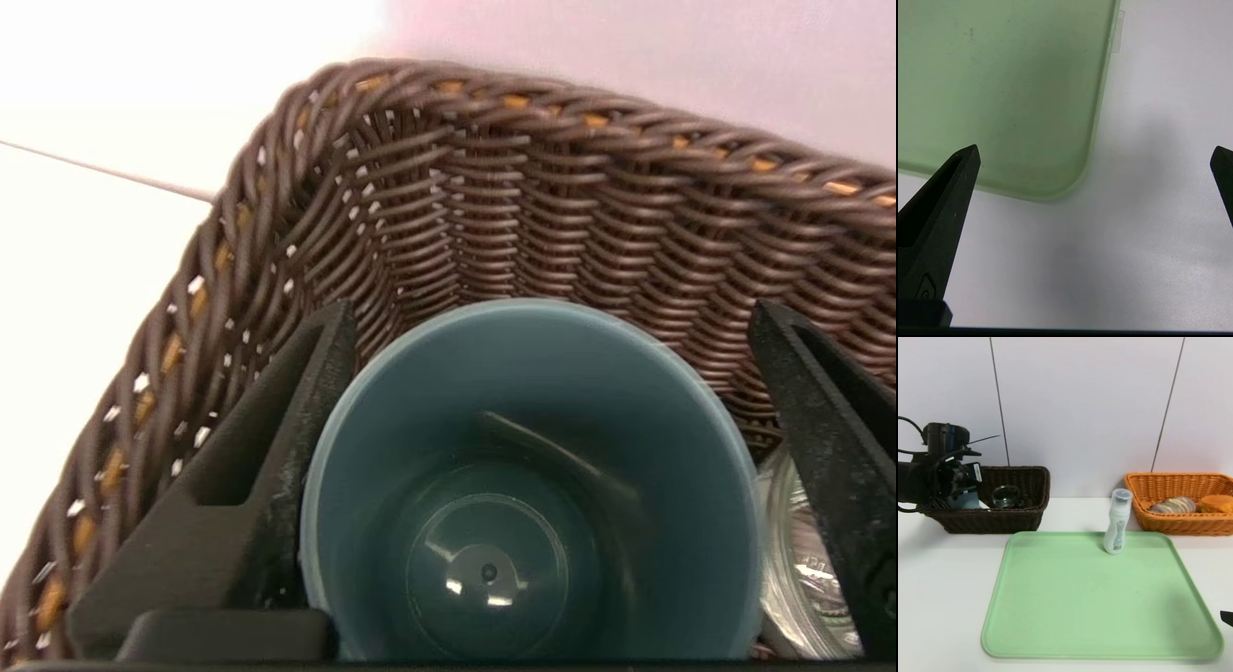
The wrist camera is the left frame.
(1) how far away is pixel x=136, y=356 from pixel x=547, y=55
(in inches)
Solution: Approximately 4.9 in
(2) Which is more close to camera, pixel x=547, y=127 or pixel x=136, y=356?
Solution: Pixel x=136, y=356
(3) Which one is less deep in the scene, pixel x=640, y=52 or pixel x=208, y=575?
Solution: Pixel x=208, y=575
